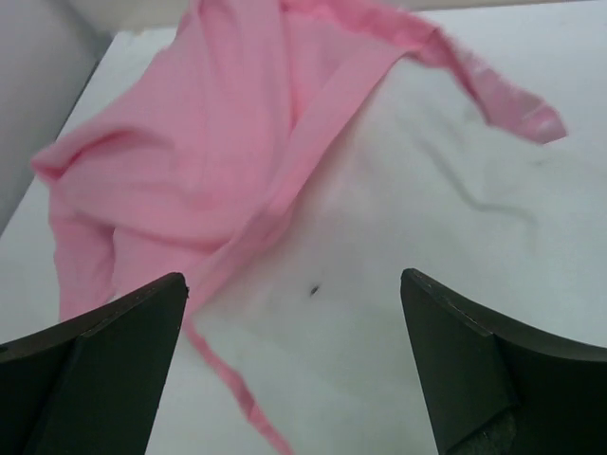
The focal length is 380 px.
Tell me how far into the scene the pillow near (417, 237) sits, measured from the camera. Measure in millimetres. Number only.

383

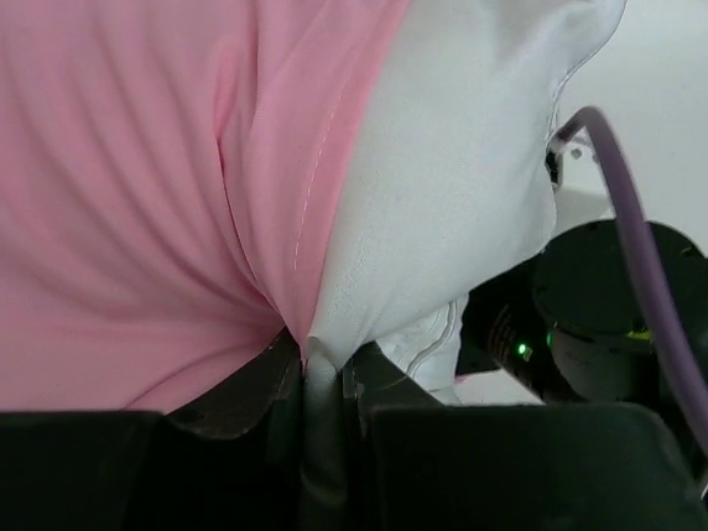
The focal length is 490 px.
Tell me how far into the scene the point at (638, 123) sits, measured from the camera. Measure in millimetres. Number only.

532

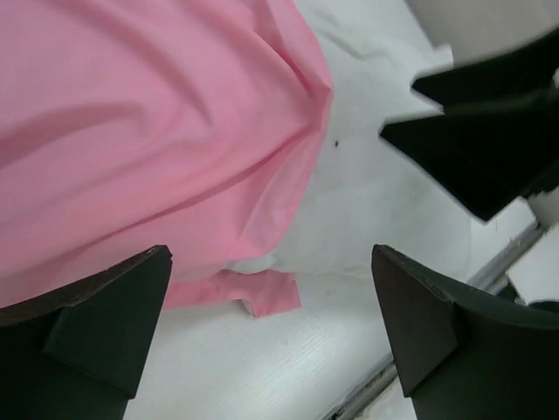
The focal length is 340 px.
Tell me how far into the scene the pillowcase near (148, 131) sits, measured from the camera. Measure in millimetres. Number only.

230

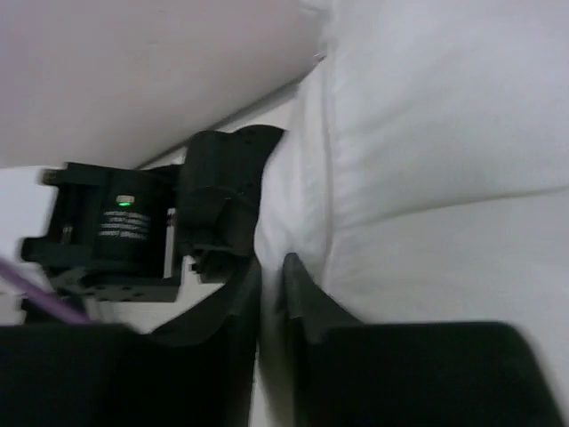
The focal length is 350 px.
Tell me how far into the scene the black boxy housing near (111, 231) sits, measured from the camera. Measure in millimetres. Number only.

196

